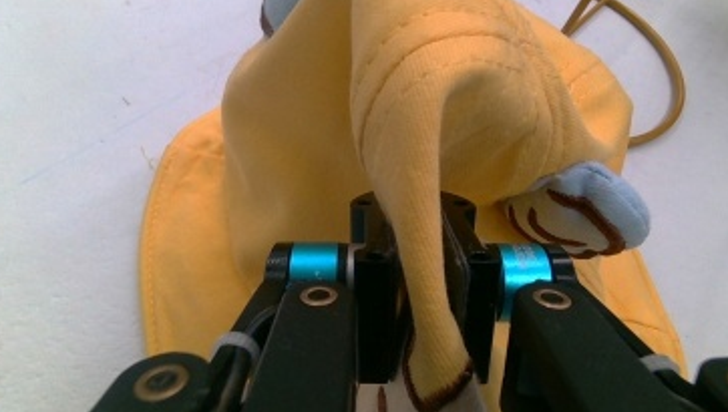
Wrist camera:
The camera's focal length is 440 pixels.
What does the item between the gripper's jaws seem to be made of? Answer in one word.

Fabric

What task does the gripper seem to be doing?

Gripping a cloth item

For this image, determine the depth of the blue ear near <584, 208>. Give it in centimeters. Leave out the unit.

11.5

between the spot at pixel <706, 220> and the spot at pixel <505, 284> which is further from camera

spot at pixel <706, 220>

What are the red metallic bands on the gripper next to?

The metallic bands on the gripper are blue, not red, and they are next to its black jaws.

